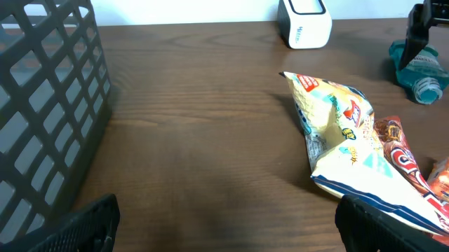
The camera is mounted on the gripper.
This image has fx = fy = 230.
[INFO] pre-approach fingertip alignment for the grey basket at (35, 45): 0.129 metres to the left; 0.054 metres up
[INFO] distance from fingertips to the snack bag at (353, 171): 0.135 metres
[INFO] the blue bottle at (423, 78) depth value: 0.354 metres
[INFO] the grey basket at (35, 45) approach-axis distance ahead of gripper: 0.091 metres
[INFO] the blue bottle at (423, 78) side-to-side offset from the jaws: 0.310 metres to the right
